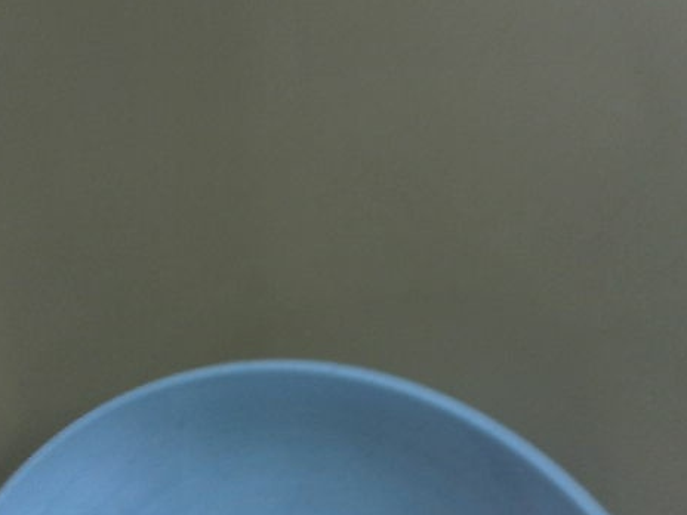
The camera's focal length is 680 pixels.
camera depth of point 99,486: 219 mm
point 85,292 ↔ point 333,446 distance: 104 mm
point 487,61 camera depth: 220 mm
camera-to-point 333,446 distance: 217 mm
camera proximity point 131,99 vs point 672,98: point 672,98
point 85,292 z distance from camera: 242 mm
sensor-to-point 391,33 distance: 227 mm
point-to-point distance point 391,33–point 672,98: 89 mm
